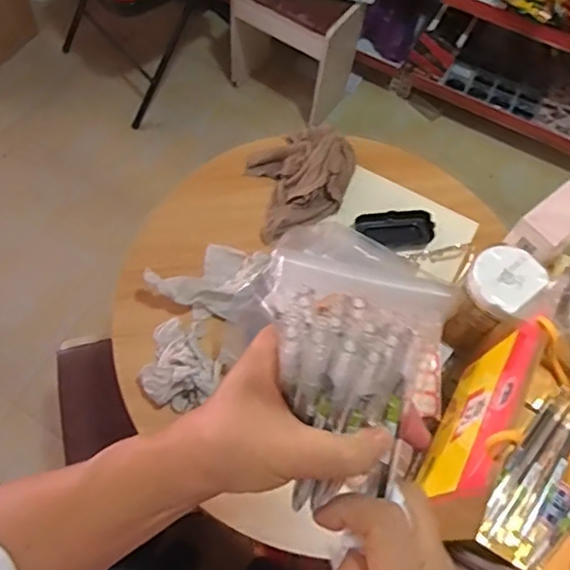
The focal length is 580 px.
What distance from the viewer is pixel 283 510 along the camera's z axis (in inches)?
26.46

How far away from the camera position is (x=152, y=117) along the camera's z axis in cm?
162.8

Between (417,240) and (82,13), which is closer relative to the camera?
(417,240)

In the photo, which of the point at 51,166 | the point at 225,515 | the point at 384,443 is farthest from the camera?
the point at 51,166

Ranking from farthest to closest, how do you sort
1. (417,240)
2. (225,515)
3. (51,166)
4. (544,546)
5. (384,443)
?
(51,166)
(417,240)
(225,515)
(544,546)
(384,443)

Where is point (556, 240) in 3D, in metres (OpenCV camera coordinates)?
(0.290, -0.052, 0.642)

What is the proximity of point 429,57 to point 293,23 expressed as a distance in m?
0.427

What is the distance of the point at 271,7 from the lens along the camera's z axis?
1404mm

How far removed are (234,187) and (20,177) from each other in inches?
39.69

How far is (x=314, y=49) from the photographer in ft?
4.690

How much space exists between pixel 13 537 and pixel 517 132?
1674mm

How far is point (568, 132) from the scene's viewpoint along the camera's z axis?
5.333 feet

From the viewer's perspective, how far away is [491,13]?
1.511 meters

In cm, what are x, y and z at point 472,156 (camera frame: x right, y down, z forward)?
(54.5, -38.0, 168.8)

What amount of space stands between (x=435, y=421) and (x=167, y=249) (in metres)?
0.404

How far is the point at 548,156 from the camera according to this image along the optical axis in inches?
65.03

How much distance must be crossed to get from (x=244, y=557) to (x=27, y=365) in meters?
0.638

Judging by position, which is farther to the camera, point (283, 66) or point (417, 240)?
point (283, 66)

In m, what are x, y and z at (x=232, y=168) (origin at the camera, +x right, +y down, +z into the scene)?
(-0.080, -0.176, 0.846)

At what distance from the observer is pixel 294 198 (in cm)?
82.1

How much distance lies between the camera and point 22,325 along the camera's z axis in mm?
1355

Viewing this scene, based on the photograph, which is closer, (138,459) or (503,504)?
(138,459)

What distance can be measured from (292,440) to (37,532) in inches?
6.11
